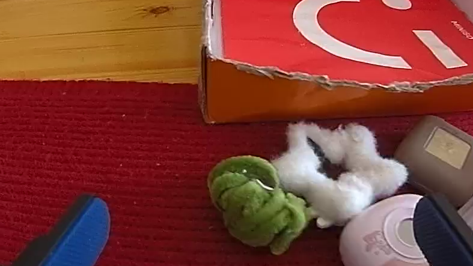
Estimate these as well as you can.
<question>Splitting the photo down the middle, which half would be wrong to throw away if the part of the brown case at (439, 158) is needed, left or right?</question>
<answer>right</answer>
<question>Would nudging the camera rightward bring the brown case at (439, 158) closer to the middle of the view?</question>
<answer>yes</answer>
